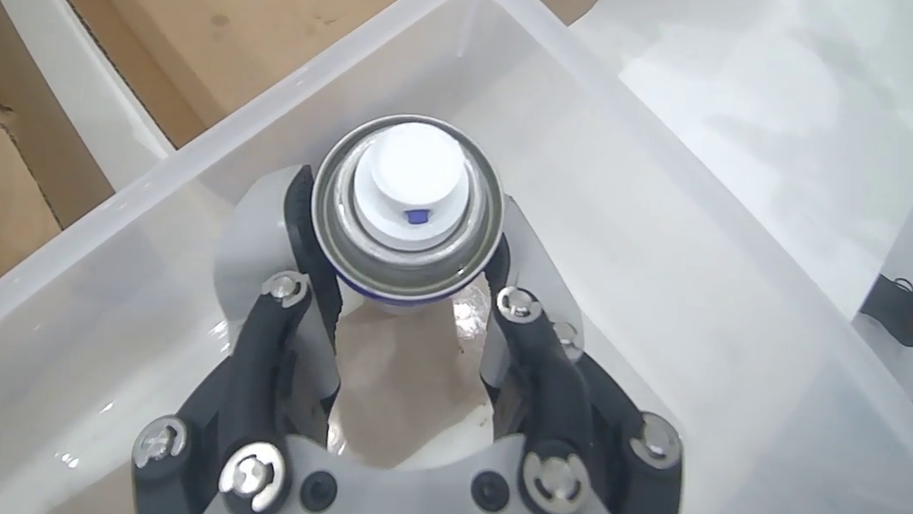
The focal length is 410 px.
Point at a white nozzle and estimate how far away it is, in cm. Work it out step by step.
Pixel: (409, 188)
Edges: (410, 122), (410, 251)
Span in pixels = 251 - 122 = 129 px
Real span: about 2.9 cm
Distance = focal length * real span / span in pixels = 410 * 2.9 / 129 = 9.2 cm
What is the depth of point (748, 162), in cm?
20.6
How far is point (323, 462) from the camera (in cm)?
6.3
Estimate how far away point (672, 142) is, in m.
0.10
